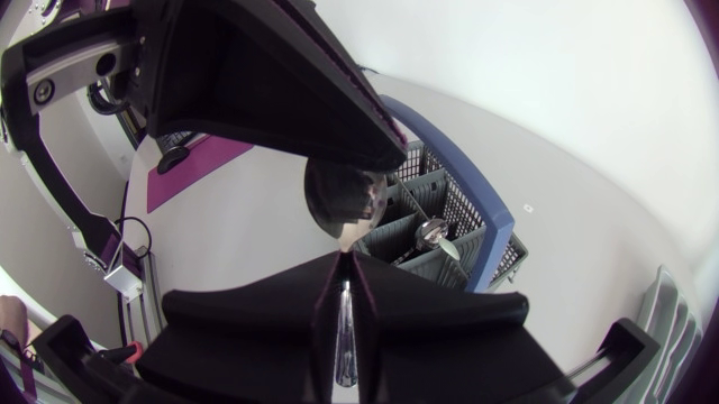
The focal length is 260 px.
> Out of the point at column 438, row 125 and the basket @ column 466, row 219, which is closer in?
the basket @ column 466, row 219
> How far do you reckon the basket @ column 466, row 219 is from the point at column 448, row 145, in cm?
around 17.7 cm
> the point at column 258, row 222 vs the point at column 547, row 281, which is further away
the point at column 258, row 222
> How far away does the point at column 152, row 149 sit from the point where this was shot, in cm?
around 78.8 cm
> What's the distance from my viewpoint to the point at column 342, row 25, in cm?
around 89.5 cm
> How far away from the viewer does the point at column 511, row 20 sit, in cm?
around 41.4 cm
